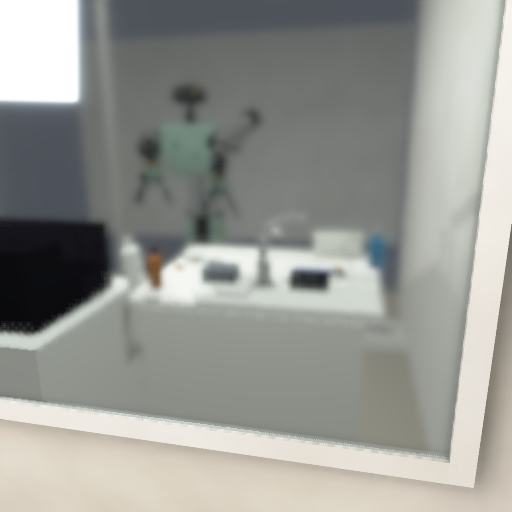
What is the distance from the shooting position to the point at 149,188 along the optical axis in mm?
631

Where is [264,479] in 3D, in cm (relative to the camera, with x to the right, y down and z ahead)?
(1.4, 37.5, 75.7)

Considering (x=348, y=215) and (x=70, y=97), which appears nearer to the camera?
(x=348, y=215)

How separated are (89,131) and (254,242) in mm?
277

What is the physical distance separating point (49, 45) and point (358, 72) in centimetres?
41.3

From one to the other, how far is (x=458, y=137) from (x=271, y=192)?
0.23 meters

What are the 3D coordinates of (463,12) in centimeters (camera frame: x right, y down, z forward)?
(22.9, -26.8, 49.7)

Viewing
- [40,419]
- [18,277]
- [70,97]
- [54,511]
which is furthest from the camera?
[54,511]

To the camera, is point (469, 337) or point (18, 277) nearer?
point (469, 337)

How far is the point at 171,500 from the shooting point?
0.81 meters

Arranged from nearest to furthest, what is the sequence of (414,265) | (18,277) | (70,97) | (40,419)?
(414,265), (70,97), (18,277), (40,419)

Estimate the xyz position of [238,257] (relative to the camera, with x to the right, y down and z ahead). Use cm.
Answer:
(-2.4, 0.2, 62.9)

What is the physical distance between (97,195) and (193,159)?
0.16 metres

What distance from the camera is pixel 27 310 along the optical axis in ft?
2.40

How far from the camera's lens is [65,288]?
2.314 feet

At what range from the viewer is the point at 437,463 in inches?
25.08

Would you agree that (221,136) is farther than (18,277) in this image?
No

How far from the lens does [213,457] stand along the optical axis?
30.26 inches

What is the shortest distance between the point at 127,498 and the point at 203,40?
787 mm

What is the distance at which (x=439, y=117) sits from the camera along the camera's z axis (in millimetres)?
529

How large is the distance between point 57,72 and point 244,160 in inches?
11.27

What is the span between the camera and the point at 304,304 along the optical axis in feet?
2.05

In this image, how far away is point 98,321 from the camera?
70.8cm
